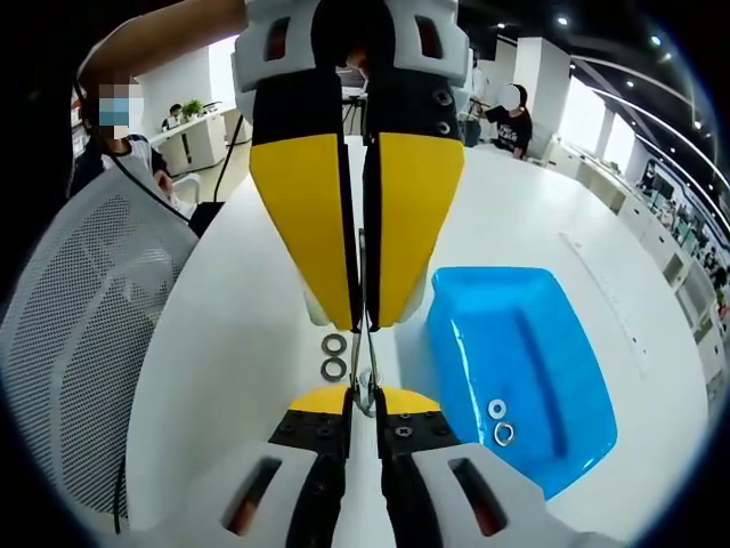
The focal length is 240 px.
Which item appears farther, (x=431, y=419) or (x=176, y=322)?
(x=176, y=322)

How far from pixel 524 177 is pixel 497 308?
1.726 ft

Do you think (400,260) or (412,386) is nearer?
(400,260)

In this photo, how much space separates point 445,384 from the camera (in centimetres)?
14.7

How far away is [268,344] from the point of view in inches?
6.86

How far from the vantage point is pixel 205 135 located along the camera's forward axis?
2.133 metres

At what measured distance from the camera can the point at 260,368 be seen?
0.159 meters

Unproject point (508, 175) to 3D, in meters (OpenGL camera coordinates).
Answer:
(0.355, 0.262, -0.490)

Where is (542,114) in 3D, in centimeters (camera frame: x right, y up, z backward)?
(273.4, 256.5, -232.2)

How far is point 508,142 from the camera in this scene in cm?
154.5

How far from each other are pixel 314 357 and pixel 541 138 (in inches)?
96.53

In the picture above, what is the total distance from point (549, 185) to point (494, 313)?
590mm

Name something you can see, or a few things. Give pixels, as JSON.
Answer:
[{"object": "tweezers", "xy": [362, 348]}]

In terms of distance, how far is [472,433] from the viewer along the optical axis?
100 millimetres

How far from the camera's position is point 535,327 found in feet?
0.595

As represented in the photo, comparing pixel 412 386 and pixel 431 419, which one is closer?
pixel 431 419

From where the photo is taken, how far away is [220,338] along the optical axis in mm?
172

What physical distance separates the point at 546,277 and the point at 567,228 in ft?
0.984
